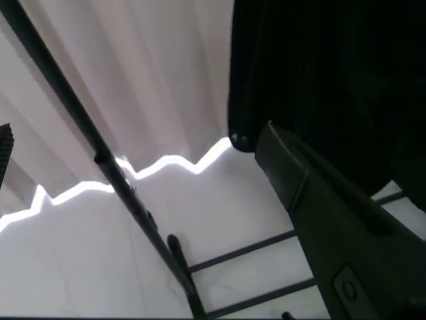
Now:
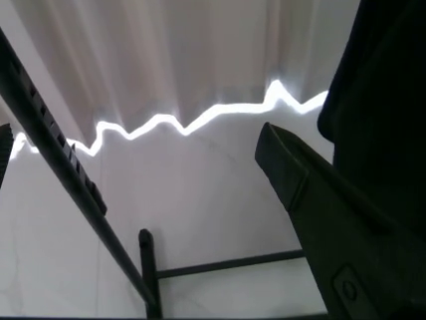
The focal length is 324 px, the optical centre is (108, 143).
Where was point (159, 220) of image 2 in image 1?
[180, 225]
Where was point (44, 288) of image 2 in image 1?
[97, 301]
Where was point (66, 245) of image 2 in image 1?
[106, 261]
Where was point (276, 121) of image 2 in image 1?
hidden
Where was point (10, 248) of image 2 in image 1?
[57, 273]
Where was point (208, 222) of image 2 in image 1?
[221, 219]
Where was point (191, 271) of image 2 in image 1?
[216, 262]
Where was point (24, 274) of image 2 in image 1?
[76, 293]
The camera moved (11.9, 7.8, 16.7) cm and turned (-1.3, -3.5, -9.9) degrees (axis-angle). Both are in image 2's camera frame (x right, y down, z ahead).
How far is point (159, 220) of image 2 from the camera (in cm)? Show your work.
Same point in image 1: (180, 225)
Lens distortion: small
Corrected for the turn = (180, 225) rotated by (1.3, 3.5, 9.9) degrees = (186, 231)
Parallax in x = 186 − 159 = 27 px
Pixels from centre = 186 − 108 = 78 px
Depth = (focal length × move right − pixels from centre × move ahead) ÷ parallax = (324 × 11.9 − 78 × 16.7) ÷ 27 = (3855.6 − 1302.6) ÷ 27 = 2553 ÷ 27 = 94.6 cm
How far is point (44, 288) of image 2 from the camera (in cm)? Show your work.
Same point in image 1: (97, 301)
Lens distortion: small
Corrected for the turn = (97, 301) rotated by (1.3, 3.5, 9.9) degrees = (91, 289)
Parallax in x = 91 − 44 = 47 px
Pixels from centre = 91 − 108 = -17 px
Depth = (focal length × move right − pixels from centre × move ahead) ÷ parallax = (324 × 11.9 − (-17) × 16.7) ÷ 47 = (3855.6 − (-283.9)) ÷ 47 = 4139.5 ÷ 47 = 88.1 cm
